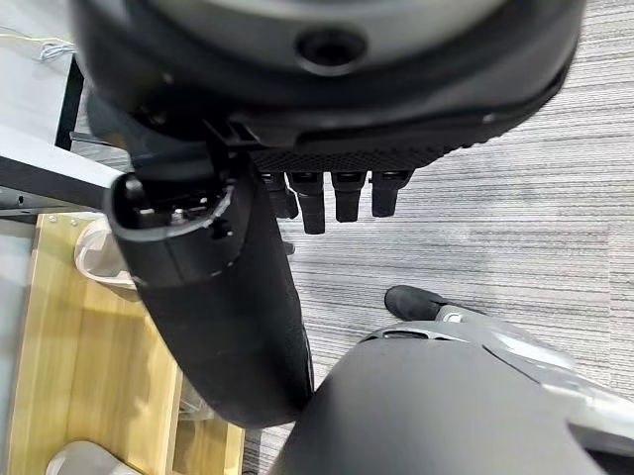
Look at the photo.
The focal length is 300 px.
How far back from the lens is pixel (423, 292)? I need it in millimetres.
Around 554 mm.

Roughly how far is pixel (30, 97) from pixel (198, 282) in the actual scene? I need it in millimetres.
Around 1213 mm.

Range to pixel (575, 309)? I need it in millimetres.
Around 487 mm.

Find the depth of pixel (395, 258). I need it in millimetres.
Around 585 mm.

depth of pixel (198, 282)
I need it in millimetres.
Around 60 mm.

I'd like the distance from the camera to pixel (427, 410). I need it in millimetres.
Around 79 mm.

